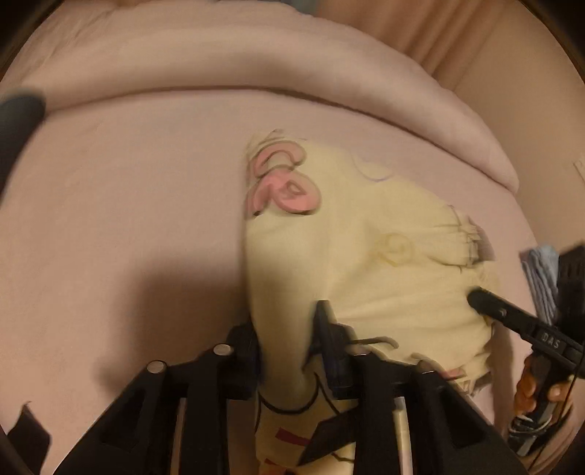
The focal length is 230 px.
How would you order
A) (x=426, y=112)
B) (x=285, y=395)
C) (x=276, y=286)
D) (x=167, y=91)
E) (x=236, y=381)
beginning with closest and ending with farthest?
(x=236, y=381)
(x=285, y=395)
(x=276, y=286)
(x=167, y=91)
(x=426, y=112)

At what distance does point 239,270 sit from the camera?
0.14 metres

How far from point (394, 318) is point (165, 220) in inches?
6.74

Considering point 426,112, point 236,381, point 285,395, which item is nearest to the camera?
point 236,381

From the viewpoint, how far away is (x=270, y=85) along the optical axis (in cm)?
22.8

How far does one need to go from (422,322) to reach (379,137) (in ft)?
0.86

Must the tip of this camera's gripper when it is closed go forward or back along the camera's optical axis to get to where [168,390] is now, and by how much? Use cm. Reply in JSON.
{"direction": "back", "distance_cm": 7.3}

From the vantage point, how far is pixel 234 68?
0.654ft

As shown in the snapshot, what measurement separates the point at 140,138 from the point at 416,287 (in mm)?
285

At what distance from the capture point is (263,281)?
130 millimetres

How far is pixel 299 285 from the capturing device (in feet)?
0.44

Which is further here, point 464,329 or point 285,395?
point 464,329

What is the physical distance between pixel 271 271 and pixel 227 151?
120 millimetres

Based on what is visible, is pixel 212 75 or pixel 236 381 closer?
pixel 236 381

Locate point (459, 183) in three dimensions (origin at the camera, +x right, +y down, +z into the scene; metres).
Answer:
(0.314, -0.123, 0.323)

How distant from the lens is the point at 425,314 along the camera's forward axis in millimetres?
151

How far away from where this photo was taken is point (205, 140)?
0.18 m

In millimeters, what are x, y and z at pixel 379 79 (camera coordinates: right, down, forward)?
(137, -265, 255)

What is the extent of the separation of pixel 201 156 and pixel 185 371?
0.547 feet

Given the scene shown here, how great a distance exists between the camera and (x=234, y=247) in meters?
0.14

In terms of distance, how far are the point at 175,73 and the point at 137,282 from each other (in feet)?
0.80

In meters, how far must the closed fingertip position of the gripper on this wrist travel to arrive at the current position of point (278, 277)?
0.02

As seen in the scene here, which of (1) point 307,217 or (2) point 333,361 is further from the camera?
(1) point 307,217

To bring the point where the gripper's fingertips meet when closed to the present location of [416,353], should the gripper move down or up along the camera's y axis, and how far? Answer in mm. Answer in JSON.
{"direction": "down", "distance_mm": 42}

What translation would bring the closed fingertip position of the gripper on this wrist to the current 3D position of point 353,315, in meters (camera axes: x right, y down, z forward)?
(0.039, 0.007, 0.005)

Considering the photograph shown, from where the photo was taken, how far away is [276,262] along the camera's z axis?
13.8 cm

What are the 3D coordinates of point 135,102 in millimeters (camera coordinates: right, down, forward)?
(-199, -186, 187)
